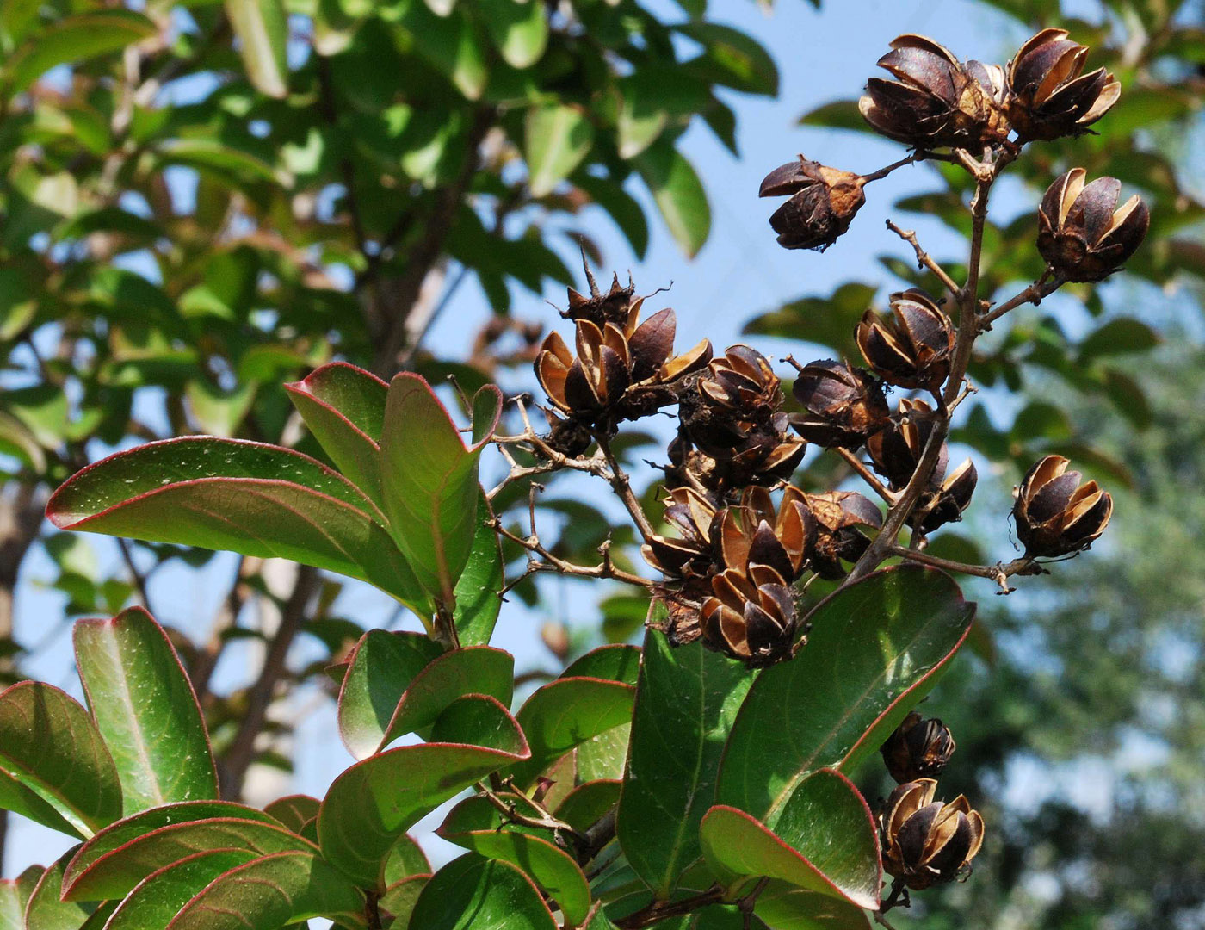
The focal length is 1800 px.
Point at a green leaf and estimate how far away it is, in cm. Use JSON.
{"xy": [238, 509], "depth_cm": 20.1}
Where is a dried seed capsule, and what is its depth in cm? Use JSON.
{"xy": [936, 98], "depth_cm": 20.5}
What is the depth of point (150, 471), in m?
0.20
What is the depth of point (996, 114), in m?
0.21
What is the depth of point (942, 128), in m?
0.21
